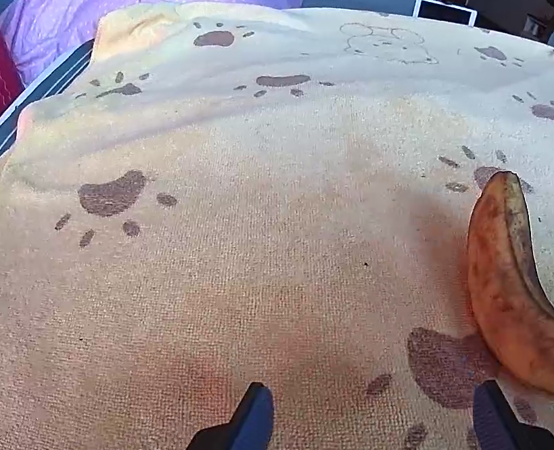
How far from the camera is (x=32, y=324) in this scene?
0.540 feet

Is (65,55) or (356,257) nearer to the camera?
(356,257)

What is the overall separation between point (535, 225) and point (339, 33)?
1.033 ft

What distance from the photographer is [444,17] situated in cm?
132.8

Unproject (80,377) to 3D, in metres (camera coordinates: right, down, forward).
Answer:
(-0.082, 0.056, 0.147)

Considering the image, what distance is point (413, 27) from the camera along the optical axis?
0.455 metres

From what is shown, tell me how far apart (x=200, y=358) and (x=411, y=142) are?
0.194 meters

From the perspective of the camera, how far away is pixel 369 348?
15.8 centimetres

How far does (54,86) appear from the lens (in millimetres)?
376

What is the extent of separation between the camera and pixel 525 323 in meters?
0.132

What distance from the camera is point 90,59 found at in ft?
1.401

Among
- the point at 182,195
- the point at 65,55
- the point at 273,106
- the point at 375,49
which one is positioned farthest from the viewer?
the point at 65,55

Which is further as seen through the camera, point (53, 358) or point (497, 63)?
point (497, 63)

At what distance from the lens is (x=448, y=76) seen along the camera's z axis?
357 mm

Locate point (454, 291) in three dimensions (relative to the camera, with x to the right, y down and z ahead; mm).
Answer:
(81, 30, 178)

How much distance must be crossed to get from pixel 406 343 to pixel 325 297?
0.040m

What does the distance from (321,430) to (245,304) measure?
6.2 cm

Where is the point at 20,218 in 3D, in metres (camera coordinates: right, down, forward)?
(-0.156, -0.009, 0.217)

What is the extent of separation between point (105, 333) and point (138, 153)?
129 mm

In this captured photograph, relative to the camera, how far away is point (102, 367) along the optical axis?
0.494ft

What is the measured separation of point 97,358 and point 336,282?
10.9 cm

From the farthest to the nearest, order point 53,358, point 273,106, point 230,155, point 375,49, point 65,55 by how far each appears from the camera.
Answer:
point 65,55 → point 375,49 → point 273,106 → point 230,155 → point 53,358
